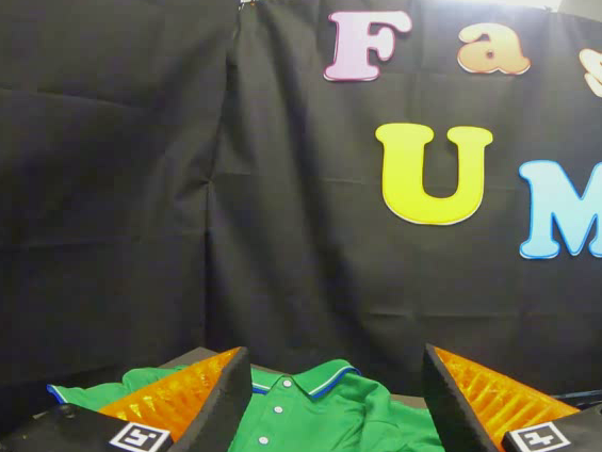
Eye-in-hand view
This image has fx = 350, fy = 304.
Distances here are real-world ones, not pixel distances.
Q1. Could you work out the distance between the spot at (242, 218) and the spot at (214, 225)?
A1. 0.086 m

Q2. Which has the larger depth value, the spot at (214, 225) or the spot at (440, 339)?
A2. the spot at (214, 225)

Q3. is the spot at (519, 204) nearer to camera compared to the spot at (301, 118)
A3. yes

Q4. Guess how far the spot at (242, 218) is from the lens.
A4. 0.982 m

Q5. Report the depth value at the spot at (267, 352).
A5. 0.975 m

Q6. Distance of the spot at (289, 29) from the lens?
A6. 0.995 m

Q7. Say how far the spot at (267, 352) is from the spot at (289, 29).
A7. 1.180 m

